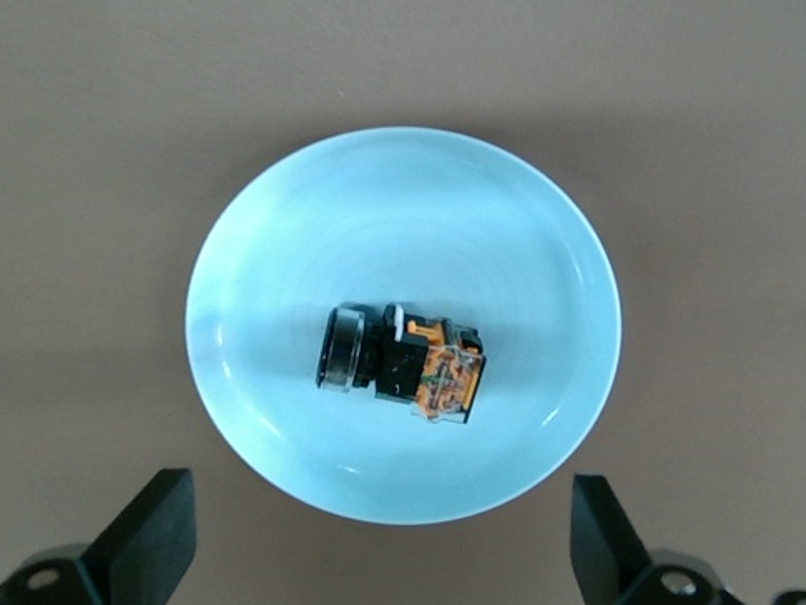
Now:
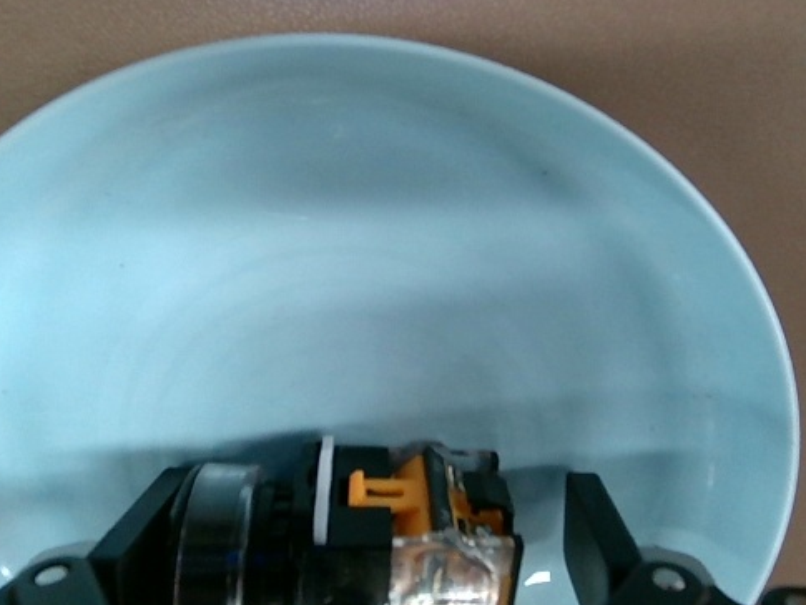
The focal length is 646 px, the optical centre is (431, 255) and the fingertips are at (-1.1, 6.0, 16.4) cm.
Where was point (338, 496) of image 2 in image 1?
[404, 327]
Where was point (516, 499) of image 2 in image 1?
[485, 345]
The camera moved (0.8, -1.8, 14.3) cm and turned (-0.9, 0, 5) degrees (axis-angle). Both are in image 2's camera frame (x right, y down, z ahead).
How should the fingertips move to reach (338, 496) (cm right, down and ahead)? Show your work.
Match in image 1: (404, 327)
Lens distortion: small
Without the rotation = (404, 327) rotated by (0.9, 0, -5) degrees = (410, 319)
Disparity in y = 319 - 496 = -177 px
Pixels from centre = 319 - 255 = 64 px
Depth = (focal length * move down - pixels from centre * move ahead) / disparity = (646 * (-1.8) - 64 * 14.3) / (-177) = (-1162.8 - 915.2) / (-177) = -2078 / (-177) = 11.7 cm
Right of the camera = (x - centre x) * depth / focal length = (338 - 431) * 11.7 / 646 = -1.7 cm
Down from the camera = (y - centre y) * depth / focal length = (496 - 255) * 11.7 / 646 = 4.4 cm
From the fingertips = (right, down, depth) - fingertips = (-1.7, 4.4, 11.7) - (-1.1, 6.0, 16.4) = (-0.6, -1.6, -4.7) cm
Between the fingers? no
